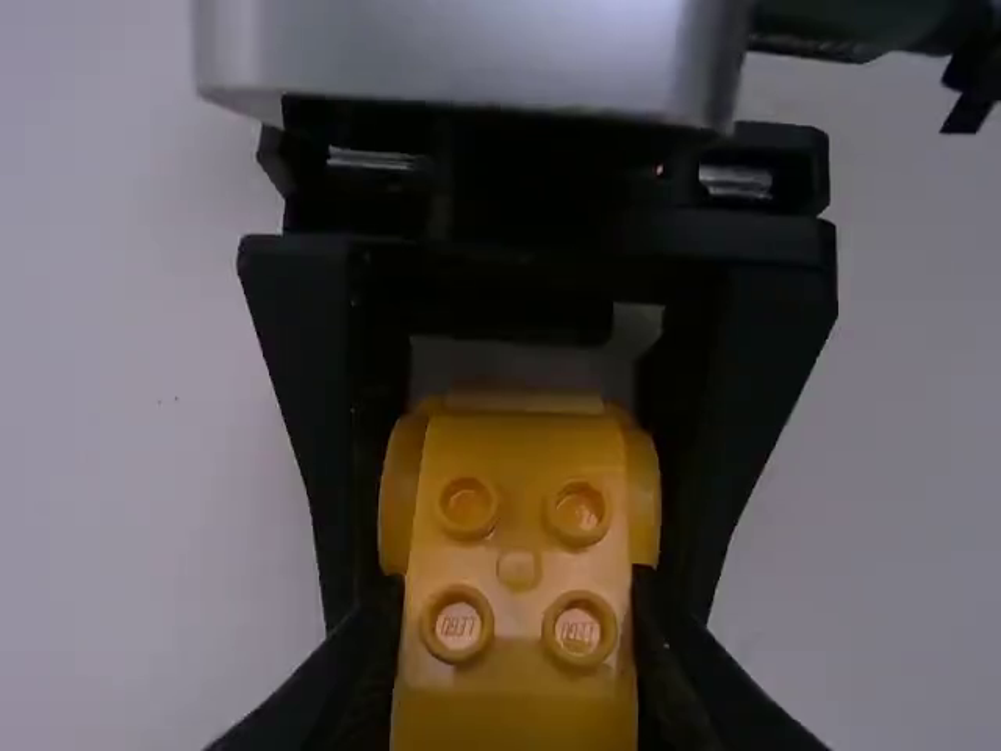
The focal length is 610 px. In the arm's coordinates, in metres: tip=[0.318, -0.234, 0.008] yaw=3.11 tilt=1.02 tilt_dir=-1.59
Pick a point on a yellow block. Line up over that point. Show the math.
Yellow block: pixel (520, 504)
Where the gripper would land: (517, 603)
Gap right in the picture ≈ 0.001 m
Gap up in the picture ≈ 0.011 m
Picture right, in the arm's axes = (cos(yaw), sin(yaw)) = (cos(3.11), sin(3.11)) = (-1.000, 0.032)
Picture up, in the arm's axes = (-sin(yaw), cos(yaw)) = (-0.032, -1.000)
Move = gap right × picture right + gap up × picture up = 0.001 × (-1.000, 0.032) + 0.011 × (-0.032, -1.000) = (-0.001, -0.011) m
Goal = tip + move = (0.318, -0.234) + (-0.001, -0.011) = (0.317, -0.245) m
Distance to move = √((-0.001)² + (-0.011)²) = 0.011 m
Lined up before moving (within 0.02 m)? 0.011 < 0.02, so yes
